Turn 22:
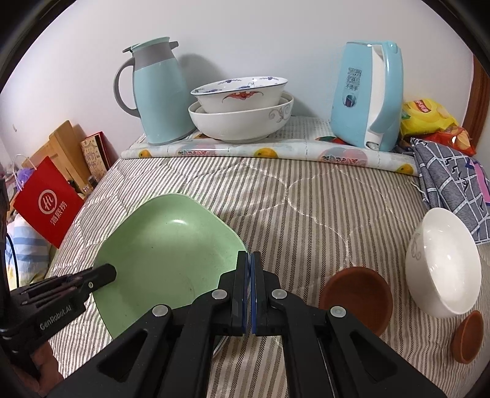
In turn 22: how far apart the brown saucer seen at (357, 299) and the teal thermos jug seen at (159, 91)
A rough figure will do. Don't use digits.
Four hundred forty-one millimetres
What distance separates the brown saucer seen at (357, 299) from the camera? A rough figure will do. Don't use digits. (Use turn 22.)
One hundred thirty-three millimetres
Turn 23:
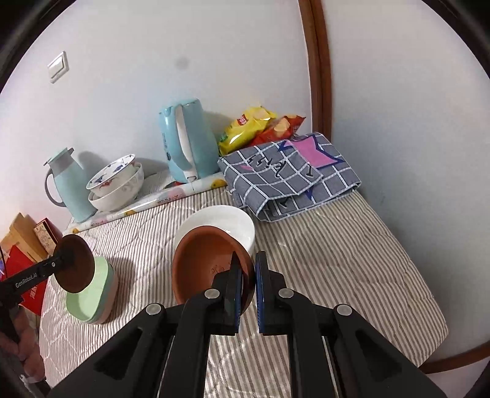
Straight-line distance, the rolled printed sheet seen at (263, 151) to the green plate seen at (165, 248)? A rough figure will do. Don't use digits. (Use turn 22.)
One hundred ninety-nine millimetres
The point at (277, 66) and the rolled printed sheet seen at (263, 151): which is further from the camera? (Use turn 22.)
The point at (277, 66)
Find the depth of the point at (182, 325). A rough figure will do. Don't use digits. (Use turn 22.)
Sixty-four millimetres
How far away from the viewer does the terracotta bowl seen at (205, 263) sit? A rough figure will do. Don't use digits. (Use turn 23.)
One hundred thirty-four millimetres
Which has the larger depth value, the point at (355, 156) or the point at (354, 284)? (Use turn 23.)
The point at (355, 156)
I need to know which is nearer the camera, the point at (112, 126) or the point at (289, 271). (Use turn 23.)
The point at (289, 271)
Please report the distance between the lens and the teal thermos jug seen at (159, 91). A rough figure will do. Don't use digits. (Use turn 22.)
Two hundred ninety millimetres
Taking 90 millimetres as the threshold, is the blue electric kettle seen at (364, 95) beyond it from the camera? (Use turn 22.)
Yep
